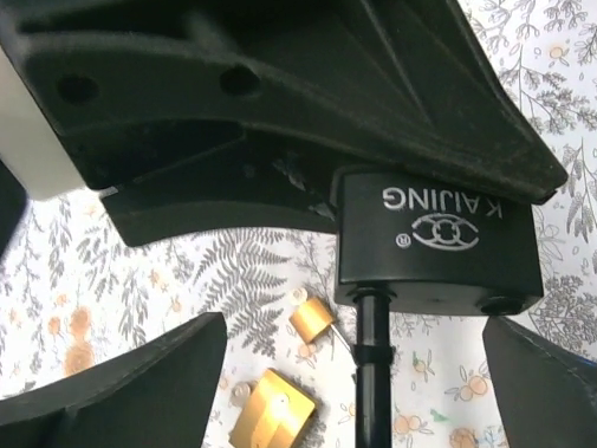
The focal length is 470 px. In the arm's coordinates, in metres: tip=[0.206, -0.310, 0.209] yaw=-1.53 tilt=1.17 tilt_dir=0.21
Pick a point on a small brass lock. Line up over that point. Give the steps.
Small brass lock: at (270, 424)
Where the gripper would land: (458, 361)
Offset right in the image ≈ -0.138 m
Offset up in the image ≈ -0.044 m
Image right, in the arm's axes = (cos(yaw), sin(yaw)) = (cos(-1.53), sin(-1.53)) = (0.041, -0.999)
Image up, in the arm's axes = (-sin(yaw), cos(yaw)) = (0.999, 0.041)
Move = offset right × image right + offset up × image up = -0.138 × (0.041, -0.999) + (-0.044) × (0.999, 0.041) = (-0.050, 0.136) m
New position = tip + move = (0.206, -0.310) + (-0.050, 0.136) = (0.156, -0.174) m
Length of the move = √((-0.050)² + 0.136²) = 0.145 m
Lined up to begin with (within 0.02 m)? 0.145 ≥ 0.02, so no
